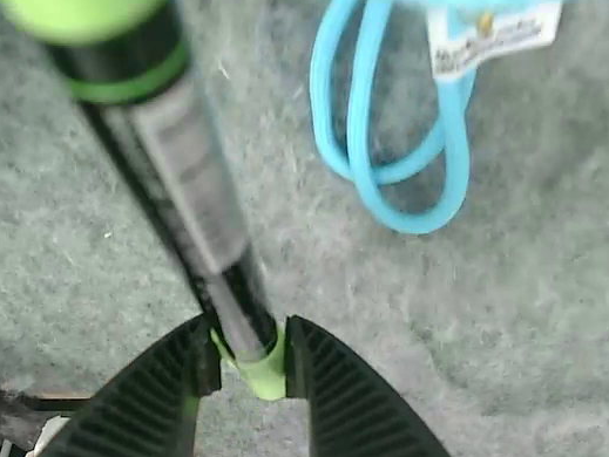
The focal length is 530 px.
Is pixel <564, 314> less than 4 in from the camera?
No.
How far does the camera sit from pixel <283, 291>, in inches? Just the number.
7.6
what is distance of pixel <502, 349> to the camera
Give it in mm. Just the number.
200
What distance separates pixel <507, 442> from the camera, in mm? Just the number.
232
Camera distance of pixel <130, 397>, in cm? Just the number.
9.6
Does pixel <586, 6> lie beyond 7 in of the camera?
No.
